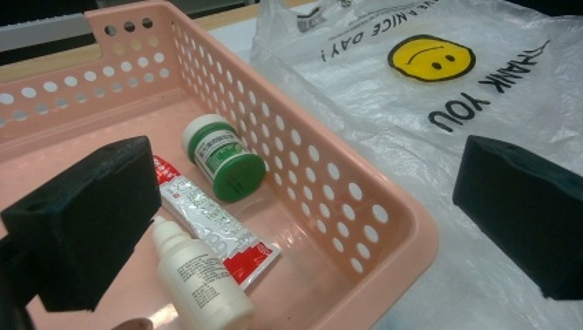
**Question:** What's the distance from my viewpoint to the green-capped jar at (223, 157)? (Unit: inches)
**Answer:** ~7.6 in

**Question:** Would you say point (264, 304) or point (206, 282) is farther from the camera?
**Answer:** Point (264, 304)

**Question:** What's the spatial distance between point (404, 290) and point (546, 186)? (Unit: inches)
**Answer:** ~2.0 in

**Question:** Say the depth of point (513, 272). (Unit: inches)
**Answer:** ~7.1 in

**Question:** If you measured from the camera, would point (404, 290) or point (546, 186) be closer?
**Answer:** Point (546, 186)

